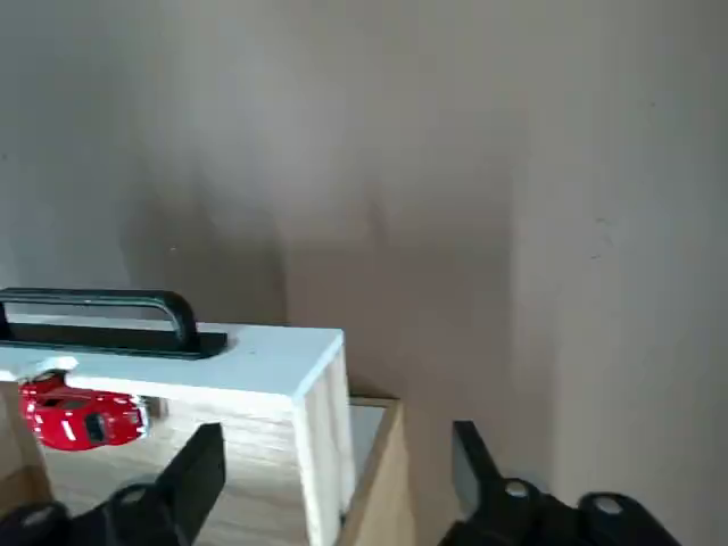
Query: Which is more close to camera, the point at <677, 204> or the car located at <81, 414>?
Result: car located at <81, 414>
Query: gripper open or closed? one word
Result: Open
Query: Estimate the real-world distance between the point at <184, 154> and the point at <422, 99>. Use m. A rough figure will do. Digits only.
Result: 0.22
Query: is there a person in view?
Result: No, nobody in view.
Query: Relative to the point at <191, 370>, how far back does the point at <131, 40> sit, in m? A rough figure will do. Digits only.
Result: 0.13
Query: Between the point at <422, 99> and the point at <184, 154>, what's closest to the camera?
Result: point at <422, 99>
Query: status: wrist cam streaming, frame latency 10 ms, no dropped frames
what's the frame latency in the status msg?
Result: 10 ms
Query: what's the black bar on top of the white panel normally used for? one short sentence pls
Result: It's a handle, used for pulling or lifting the thing it's attached to.
